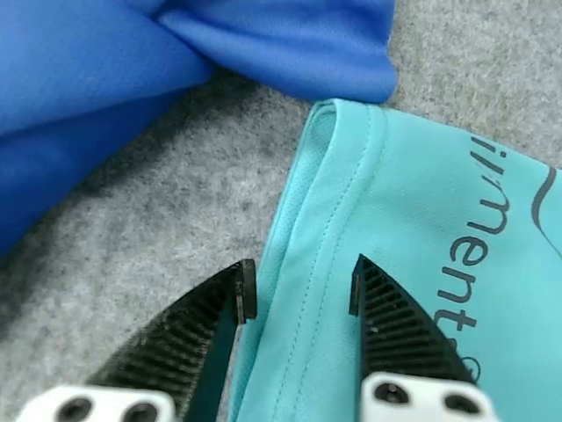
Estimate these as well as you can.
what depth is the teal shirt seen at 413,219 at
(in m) Around 0.132 meters
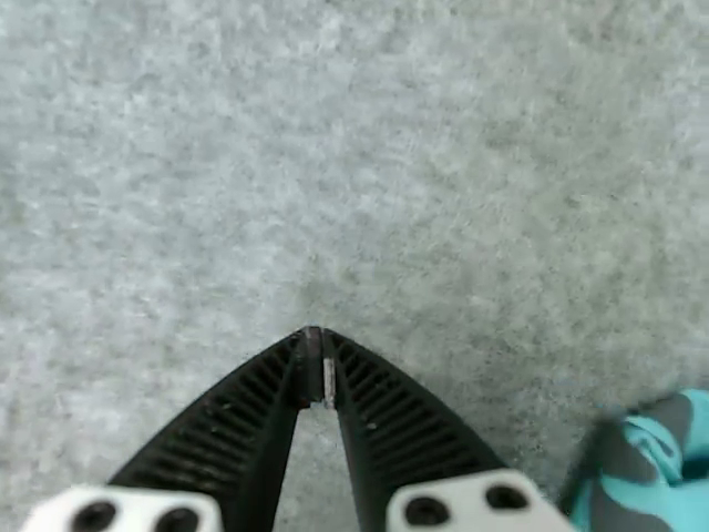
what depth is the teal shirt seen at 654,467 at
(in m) Around 0.122 meters
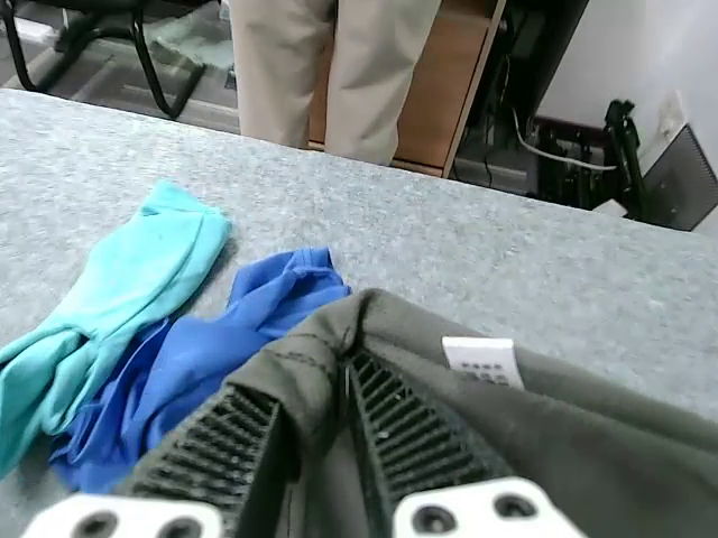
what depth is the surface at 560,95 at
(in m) Around 1.529 meters
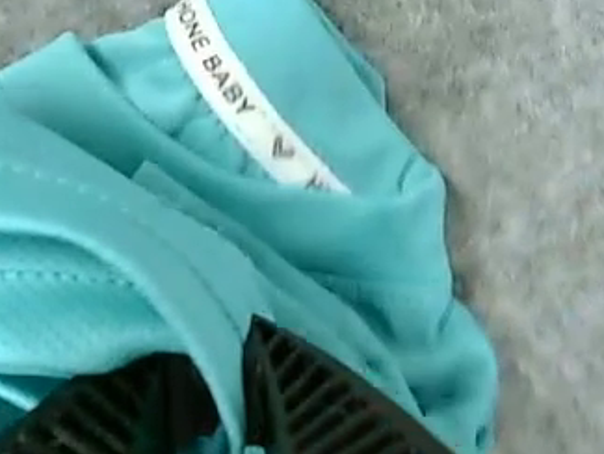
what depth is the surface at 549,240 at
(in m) Around 0.219 meters
